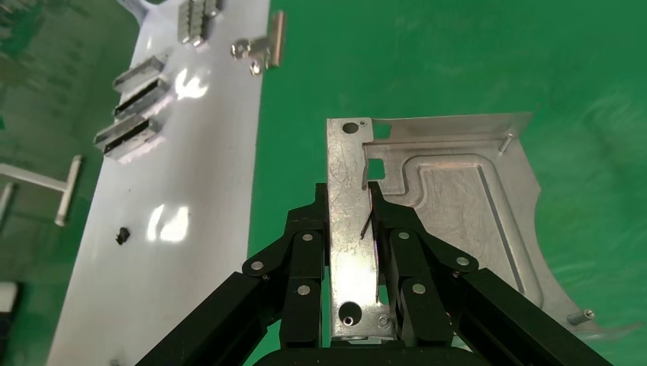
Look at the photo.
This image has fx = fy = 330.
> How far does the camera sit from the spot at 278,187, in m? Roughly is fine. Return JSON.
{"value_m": 0.29}
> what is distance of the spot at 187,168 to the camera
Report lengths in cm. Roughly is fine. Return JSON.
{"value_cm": 54}
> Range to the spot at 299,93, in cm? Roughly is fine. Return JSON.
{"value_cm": 32}
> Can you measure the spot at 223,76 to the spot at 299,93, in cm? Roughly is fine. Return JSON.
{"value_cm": 35}
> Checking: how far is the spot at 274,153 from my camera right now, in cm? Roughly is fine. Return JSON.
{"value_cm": 30}
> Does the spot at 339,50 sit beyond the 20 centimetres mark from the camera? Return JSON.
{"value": true}
